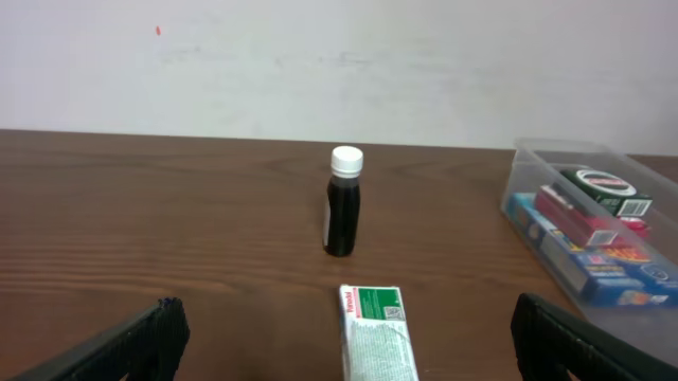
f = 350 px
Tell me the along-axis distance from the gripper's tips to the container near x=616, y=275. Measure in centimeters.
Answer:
17.3 cm
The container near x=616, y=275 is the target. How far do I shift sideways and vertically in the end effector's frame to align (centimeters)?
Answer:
Right 24.9 cm and down 13.2 cm
